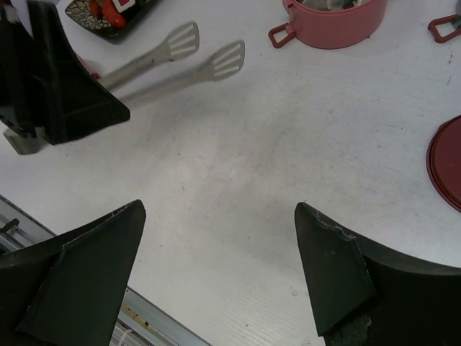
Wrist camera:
[request] quick check: the red disc lid left or right of the tool tip
Tell me briefly.
[reply] For the red disc lid, it's right.
[request] would 12 centimeters of forward travel leave the gripper short of the red disc lid
[reply] yes
